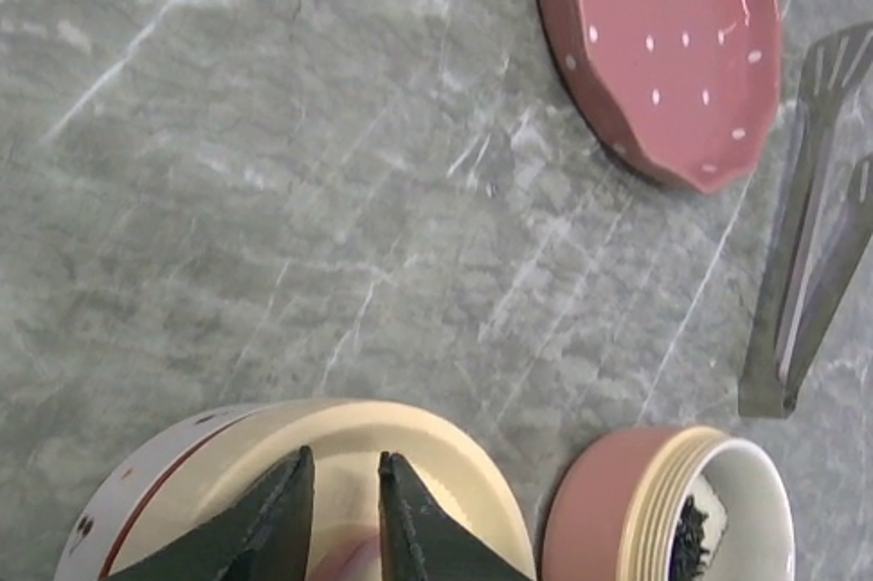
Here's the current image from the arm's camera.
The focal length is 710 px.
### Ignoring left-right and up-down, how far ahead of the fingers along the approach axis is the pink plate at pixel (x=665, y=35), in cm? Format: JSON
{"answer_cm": 26.8}

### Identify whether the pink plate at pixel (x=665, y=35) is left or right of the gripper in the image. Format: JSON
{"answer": "right"}

